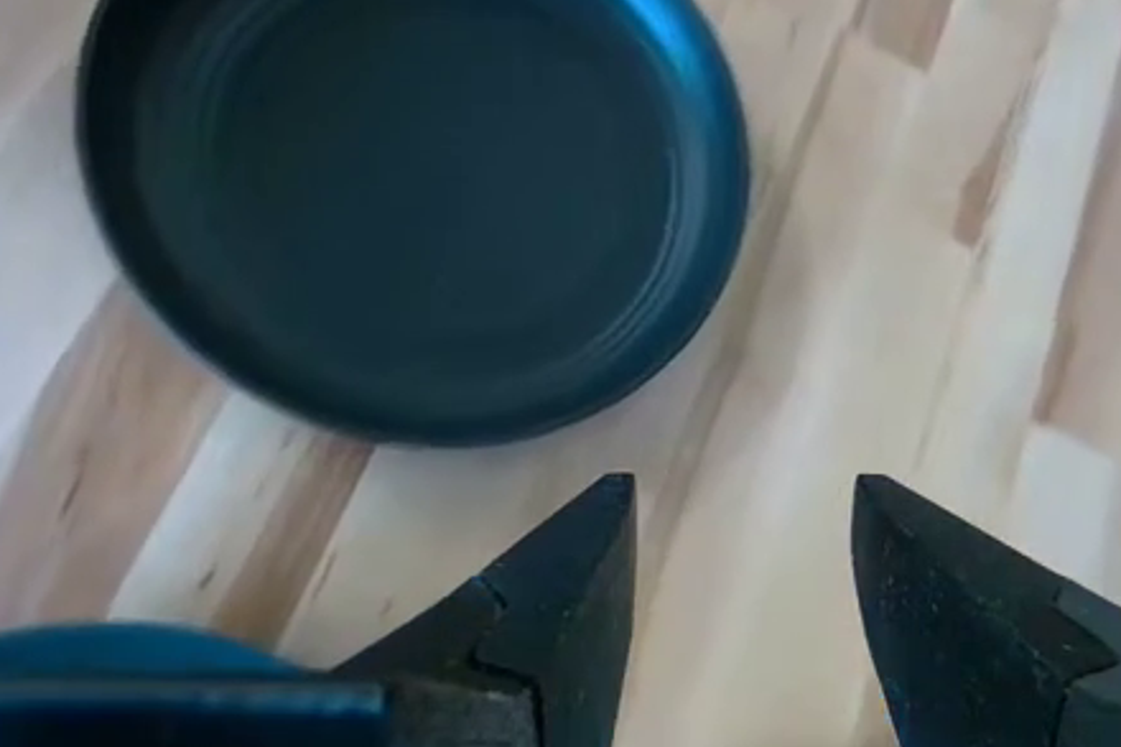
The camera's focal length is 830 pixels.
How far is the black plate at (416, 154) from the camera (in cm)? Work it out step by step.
Physical span ≈ 19.4 cm
Edge pixels: (85, 173), (747, 173)
Span in pixels = 747 − 85 = 662 px
Depth = focal length × physical span ÷ span in pixels = 830 × 19.4 ÷ 662 = 24.3 cm
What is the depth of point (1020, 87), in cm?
36.5
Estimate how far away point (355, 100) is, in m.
0.265
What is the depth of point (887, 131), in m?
0.337
